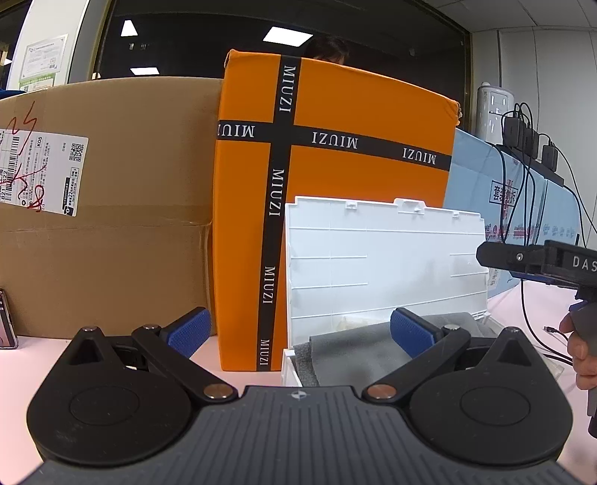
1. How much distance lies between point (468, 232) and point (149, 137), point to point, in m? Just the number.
0.304
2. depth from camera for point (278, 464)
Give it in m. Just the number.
0.039
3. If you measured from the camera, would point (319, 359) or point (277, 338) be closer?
point (319, 359)
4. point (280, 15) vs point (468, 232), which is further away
point (280, 15)
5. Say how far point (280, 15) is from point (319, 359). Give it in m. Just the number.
3.478
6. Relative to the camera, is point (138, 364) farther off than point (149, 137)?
nope
